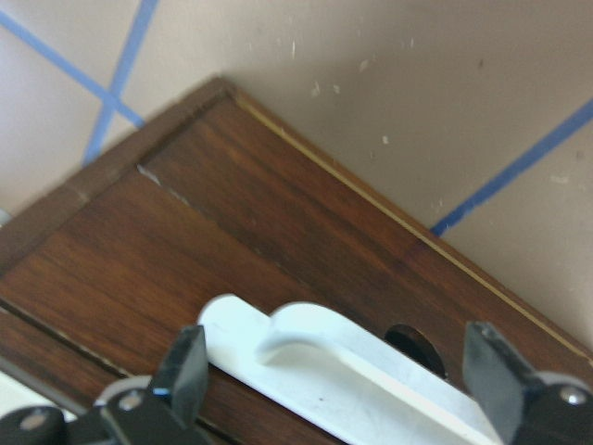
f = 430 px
distance camera to the white bar handle @ [315, 349]: 151 mm
spatial distance pixel [99, 365] to the white bar handle @ [315, 349]: 70 mm
pixel [35, 146] or pixel [344, 248] nearer camera: pixel [344, 248]
Euclidean distance pixel [324, 44] to pixel [419, 59]: 56 mm
pixel [324, 44] depth: 256 mm
pixel [419, 59] vs pixel [99, 365] closest: pixel [99, 365]
farther from viewpoint pixel [361, 156] vs pixel [561, 423]: pixel [361, 156]
